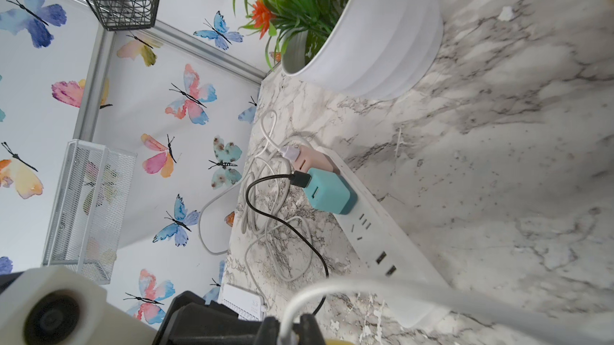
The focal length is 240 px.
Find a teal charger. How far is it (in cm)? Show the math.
Location: (331, 197)
Edge pixels: (306, 186), (356, 198)
Span in pixels = √((356 - 306)² + (198 - 186)²) = 51 px
Real span ≈ 5.3 cm
Distance from the camera = focal length · real span / span in pixels = 240 · 5.3 / 51 = 24.9 cm
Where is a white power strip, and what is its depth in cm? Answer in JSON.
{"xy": [391, 255], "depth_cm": 20.2}
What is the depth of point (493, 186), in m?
0.170
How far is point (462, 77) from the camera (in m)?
0.202
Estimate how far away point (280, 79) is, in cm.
58.3
